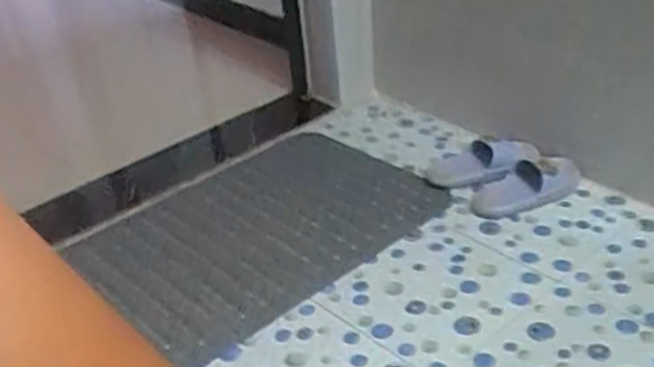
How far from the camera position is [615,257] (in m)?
1.302

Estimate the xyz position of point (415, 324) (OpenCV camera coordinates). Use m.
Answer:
(0.137, 0.218, 1.179)

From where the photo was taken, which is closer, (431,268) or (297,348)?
(297,348)

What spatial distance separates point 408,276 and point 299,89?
669mm

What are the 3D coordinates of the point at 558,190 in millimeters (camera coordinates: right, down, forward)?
(444, 14, 1451)

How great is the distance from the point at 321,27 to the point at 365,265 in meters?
0.525

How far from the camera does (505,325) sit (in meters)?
1.166

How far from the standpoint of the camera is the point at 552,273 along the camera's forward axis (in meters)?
1.276

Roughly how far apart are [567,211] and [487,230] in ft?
0.544

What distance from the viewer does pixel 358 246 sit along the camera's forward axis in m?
1.372

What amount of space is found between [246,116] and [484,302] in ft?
3.513

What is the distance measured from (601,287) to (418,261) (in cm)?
31.3

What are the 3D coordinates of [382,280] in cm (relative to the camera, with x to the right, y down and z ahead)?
(9.3, 16.2, 127.3)

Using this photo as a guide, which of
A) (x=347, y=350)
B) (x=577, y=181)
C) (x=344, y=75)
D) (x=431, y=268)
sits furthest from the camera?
(x=344, y=75)

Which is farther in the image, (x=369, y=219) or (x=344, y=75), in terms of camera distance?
(x=344, y=75)

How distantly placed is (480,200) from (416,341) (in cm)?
41.2

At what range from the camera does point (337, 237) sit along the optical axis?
1.409m

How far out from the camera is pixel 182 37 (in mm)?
2311

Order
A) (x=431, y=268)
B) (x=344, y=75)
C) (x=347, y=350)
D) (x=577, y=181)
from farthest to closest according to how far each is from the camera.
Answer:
(x=344, y=75)
(x=577, y=181)
(x=431, y=268)
(x=347, y=350)

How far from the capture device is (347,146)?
166.1 cm

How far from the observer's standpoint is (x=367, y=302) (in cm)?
122.3

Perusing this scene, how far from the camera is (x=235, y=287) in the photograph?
130.9cm

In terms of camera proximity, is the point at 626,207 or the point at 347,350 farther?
the point at 626,207
